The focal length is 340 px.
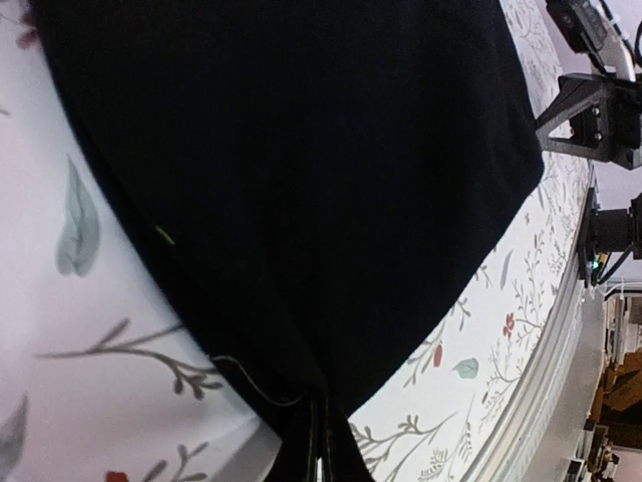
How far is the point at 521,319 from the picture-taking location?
0.207 m

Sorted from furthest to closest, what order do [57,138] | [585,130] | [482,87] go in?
[585,130] → [482,87] → [57,138]

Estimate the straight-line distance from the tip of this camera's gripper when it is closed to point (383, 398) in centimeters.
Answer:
3.7

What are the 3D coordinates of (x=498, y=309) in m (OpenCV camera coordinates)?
(0.107, 0.043, 0.181)

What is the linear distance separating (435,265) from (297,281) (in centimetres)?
6.8

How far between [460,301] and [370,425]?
2.92 inches

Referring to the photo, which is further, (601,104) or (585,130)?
(585,130)

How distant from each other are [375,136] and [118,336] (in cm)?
10.5

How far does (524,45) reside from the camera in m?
0.277

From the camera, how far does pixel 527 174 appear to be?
0.212 m

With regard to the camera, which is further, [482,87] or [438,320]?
[482,87]

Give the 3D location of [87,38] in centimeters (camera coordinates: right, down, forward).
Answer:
(-5.8, -5.0, 6.3)

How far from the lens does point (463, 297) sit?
15.5cm

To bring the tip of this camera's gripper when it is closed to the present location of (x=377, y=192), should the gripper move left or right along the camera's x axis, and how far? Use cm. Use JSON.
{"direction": "right", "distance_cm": 2.1}

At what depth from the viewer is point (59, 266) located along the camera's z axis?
6.1 cm

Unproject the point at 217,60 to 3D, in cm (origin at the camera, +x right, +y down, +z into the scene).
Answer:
(-2.8, -4.9, 8.5)

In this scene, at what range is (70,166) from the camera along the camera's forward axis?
63mm

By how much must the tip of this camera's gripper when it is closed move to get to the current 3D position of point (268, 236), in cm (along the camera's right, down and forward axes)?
(-1.4, -5.2, 0.0)

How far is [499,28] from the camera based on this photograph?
21.5 centimetres

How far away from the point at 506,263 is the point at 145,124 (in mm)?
202

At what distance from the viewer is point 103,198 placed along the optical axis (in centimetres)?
6.8

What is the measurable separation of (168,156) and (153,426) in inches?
2.68

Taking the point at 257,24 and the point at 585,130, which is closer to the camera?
the point at 257,24

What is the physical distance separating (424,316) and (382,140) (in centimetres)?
7.2

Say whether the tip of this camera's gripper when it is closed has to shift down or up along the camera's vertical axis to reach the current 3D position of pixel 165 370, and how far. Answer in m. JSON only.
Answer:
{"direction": "up", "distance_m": 0.019}

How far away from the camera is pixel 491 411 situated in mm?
180

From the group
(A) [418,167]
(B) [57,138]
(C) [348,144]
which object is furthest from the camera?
(A) [418,167]
